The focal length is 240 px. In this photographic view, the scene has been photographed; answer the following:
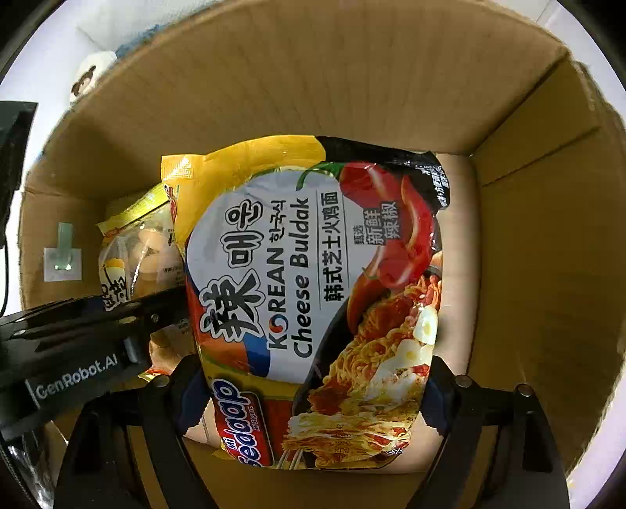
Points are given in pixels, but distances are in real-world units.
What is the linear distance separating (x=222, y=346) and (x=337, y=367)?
1.49 inches

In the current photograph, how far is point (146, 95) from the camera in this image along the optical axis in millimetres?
97

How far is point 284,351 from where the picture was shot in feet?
0.23

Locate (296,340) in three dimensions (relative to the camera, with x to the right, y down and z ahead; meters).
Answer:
(-0.005, 0.023, 0.070)

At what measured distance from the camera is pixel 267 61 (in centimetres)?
9.4

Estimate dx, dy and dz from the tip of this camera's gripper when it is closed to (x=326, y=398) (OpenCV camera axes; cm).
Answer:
(0.3, 0.9, -5.8)

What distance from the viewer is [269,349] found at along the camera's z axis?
7.0 centimetres

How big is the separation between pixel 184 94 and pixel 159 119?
1.52 inches

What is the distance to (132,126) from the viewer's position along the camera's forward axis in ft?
0.41

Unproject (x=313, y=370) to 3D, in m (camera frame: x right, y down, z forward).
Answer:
(0.000, 0.034, 0.070)

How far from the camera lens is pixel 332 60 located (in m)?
0.10

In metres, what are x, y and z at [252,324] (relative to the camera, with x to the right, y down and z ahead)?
(-0.019, 0.019, 0.070)

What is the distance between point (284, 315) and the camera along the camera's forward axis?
0.229 feet

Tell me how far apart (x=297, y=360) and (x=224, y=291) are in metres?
0.03

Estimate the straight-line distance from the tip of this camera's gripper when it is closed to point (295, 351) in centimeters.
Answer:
6.0

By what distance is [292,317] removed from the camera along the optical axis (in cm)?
7.0

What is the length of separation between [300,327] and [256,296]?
0.053 feet

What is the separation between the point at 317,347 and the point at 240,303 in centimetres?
2.7

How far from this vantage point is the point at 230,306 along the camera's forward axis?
0.231 feet
